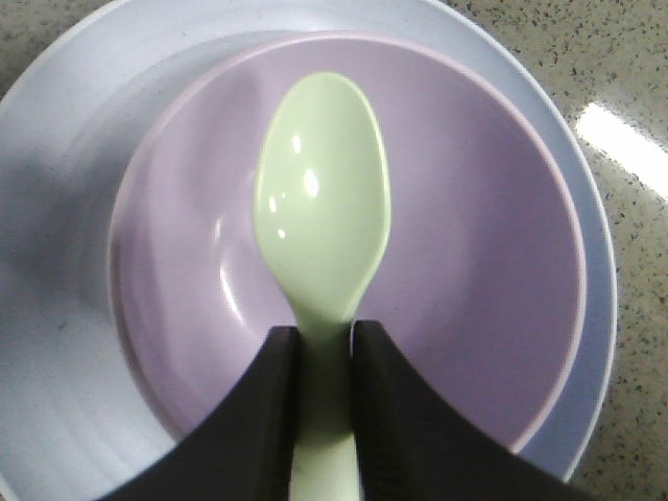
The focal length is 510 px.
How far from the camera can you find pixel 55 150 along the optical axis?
17.8 cm

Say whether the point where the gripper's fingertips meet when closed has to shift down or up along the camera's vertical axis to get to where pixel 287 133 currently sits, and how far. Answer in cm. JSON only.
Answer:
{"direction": "up", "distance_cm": 5.2}

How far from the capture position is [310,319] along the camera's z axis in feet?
0.373

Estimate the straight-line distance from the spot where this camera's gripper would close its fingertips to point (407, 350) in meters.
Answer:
0.075

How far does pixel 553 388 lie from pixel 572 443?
0.050 m

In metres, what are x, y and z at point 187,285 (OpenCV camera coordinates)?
(-0.044, 0.018, 0.166)

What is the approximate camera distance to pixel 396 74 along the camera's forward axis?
16.9 cm

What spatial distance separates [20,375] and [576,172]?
0.673 feet

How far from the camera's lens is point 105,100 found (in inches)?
7.33

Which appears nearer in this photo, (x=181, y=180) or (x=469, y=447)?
(x=469, y=447)

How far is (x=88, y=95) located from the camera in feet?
0.599

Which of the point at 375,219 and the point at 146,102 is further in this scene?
the point at 146,102

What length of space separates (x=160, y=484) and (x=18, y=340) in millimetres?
127

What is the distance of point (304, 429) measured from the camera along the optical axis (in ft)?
0.360

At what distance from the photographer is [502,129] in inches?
6.55

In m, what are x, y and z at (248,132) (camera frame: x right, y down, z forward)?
(-0.025, -0.033, 0.174)

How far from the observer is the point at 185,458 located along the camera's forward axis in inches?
2.69

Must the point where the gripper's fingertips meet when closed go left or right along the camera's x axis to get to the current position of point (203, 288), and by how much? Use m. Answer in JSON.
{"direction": "left", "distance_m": 0.041}

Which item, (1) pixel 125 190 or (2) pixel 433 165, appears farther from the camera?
(2) pixel 433 165

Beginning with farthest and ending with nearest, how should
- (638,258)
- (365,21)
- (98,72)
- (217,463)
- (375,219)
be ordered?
(638,258) > (365,21) > (98,72) > (375,219) > (217,463)

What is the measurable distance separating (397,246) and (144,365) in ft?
0.335

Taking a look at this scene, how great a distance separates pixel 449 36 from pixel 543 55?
0.196 feet

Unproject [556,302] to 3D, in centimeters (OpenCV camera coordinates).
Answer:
(7.0, 2.2, 15.7)

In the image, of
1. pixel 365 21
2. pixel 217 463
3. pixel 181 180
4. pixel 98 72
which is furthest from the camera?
pixel 365 21

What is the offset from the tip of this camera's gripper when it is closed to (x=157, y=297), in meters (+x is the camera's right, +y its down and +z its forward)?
(-0.048, -0.011, 0.029)

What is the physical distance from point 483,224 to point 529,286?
0.027 meters

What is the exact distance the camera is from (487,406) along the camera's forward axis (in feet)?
0.505
